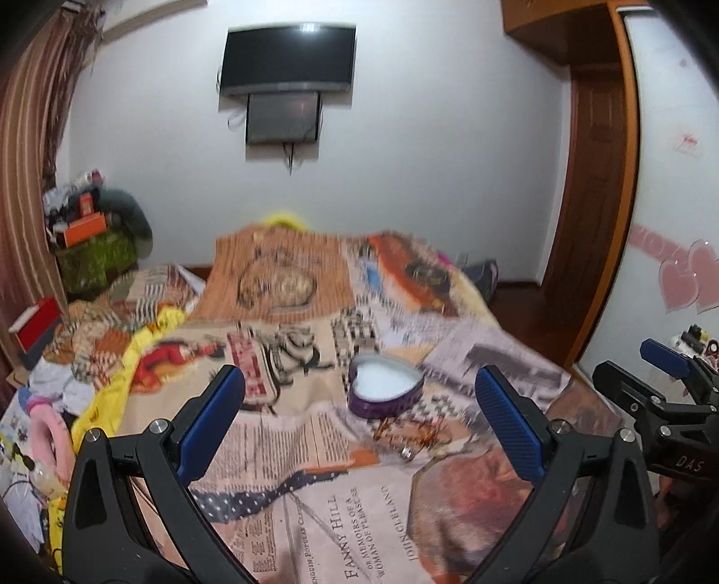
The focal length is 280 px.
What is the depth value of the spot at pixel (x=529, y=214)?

180.0cm

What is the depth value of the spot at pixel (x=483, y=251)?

188.0cm

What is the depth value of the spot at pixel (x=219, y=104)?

113.9cm

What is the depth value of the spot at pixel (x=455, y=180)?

160.0cm

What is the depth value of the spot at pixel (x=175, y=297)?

86.8cm

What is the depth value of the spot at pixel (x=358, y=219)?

161.9cm

